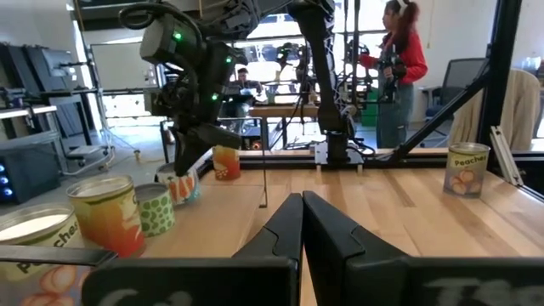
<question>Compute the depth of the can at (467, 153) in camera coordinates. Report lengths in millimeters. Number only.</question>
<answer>518</answer>
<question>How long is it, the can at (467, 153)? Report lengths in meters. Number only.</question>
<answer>0.105</answer>
